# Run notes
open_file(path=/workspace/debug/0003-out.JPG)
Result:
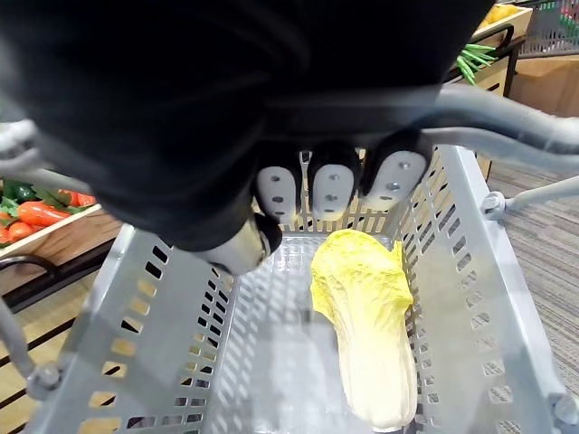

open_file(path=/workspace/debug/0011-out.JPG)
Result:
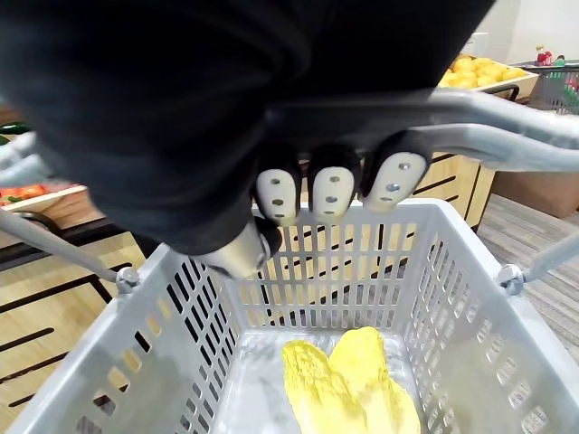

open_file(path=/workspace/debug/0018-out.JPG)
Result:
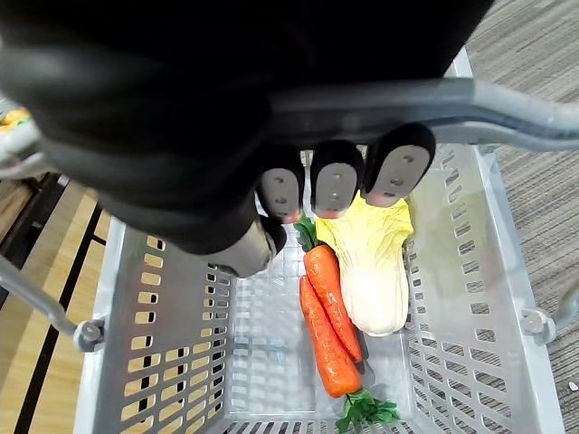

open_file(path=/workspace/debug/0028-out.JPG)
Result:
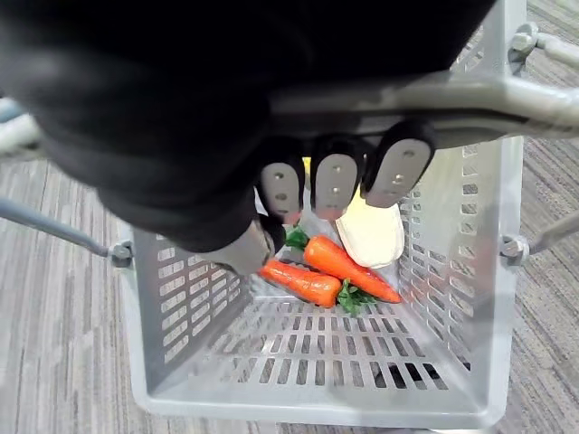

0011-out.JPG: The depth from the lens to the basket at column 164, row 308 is 223 millimetres.
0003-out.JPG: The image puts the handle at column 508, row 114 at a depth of 66 millimetres.
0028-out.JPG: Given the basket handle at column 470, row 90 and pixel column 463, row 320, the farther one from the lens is pixel column 463, row 320.
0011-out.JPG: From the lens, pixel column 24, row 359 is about 714 millimetres away.
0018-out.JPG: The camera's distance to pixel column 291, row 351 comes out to 345 millimetres.
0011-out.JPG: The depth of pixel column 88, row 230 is 549 millimetres.
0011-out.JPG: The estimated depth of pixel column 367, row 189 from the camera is 93 millimetres.
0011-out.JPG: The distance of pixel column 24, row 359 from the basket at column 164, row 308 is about 819 millimetres.
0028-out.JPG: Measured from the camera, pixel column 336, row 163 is 83 millimetres away.
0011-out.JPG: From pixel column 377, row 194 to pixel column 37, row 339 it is 939 millimetres.
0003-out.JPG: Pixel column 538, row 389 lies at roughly 110 millimetres from the camera.
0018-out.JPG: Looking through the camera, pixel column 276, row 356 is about 346 millimetres away.
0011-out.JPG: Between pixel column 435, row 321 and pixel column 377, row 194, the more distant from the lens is pixel column 435, row 321.
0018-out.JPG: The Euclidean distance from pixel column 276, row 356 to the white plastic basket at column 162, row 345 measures 169 millimetres.
